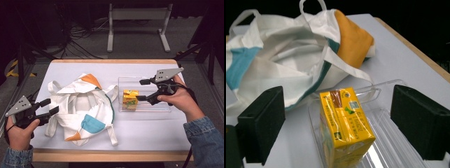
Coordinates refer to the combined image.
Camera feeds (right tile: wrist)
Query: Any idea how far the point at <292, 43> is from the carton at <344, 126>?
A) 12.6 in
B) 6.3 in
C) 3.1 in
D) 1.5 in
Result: A
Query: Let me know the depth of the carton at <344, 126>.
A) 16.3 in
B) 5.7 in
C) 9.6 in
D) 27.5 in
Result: B
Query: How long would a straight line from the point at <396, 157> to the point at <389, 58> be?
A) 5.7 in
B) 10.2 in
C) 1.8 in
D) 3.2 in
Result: B
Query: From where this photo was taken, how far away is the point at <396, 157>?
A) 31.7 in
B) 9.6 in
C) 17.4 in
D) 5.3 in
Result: B
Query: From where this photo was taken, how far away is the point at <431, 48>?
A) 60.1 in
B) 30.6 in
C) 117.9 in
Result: A
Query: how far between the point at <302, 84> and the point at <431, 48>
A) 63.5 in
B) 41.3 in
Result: A
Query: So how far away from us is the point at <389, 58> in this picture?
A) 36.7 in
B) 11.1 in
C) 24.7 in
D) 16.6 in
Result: D
